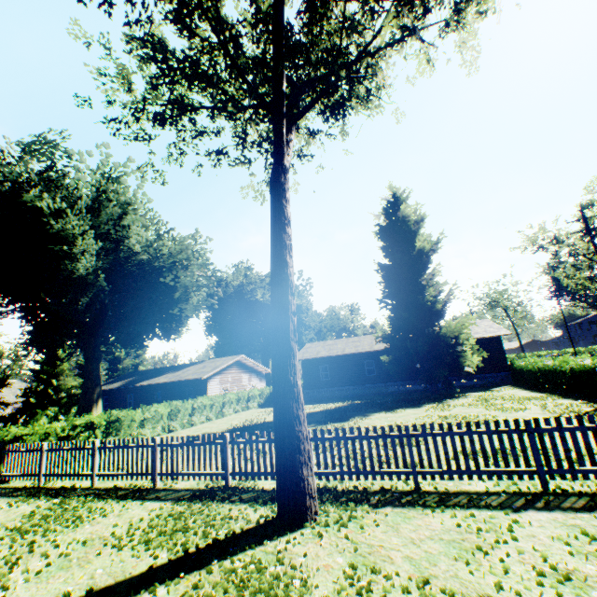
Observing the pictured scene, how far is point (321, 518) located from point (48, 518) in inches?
266

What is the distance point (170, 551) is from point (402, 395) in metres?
26.4

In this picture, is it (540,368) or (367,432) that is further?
(540,368)

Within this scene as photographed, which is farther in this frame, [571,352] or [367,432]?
[571,352]

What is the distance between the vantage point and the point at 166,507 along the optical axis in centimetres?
732

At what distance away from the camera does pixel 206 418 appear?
76.3ft

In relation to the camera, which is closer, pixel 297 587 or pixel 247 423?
pixel 297 587

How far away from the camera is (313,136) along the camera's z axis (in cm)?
1572

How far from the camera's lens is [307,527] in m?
5.68

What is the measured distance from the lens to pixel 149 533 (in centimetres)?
611

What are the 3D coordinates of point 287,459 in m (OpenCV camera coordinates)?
(-0.22, 3.25, 6.02)

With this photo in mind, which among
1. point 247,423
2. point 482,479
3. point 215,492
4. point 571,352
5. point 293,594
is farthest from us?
point 571,352

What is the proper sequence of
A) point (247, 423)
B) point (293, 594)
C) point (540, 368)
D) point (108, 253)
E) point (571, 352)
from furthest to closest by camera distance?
1. point (571, 352)
2. point (108, 253)
3. point (540, 368)
4. point (247, 423)
5. point (293, 594)

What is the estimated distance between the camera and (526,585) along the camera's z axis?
364cm

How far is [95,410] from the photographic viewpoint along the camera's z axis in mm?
29078

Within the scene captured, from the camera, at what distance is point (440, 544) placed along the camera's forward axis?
15.5ft

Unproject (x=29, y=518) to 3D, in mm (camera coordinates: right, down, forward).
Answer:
(-6660, 5436, 7387)

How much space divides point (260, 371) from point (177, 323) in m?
12.5

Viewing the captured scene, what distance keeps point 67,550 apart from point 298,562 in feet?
15.3

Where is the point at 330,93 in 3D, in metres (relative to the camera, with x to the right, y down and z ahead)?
(1.27, -8.10, 11.80)

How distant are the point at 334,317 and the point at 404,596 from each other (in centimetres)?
5163

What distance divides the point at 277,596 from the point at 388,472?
4.07 meters

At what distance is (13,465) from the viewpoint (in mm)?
11586
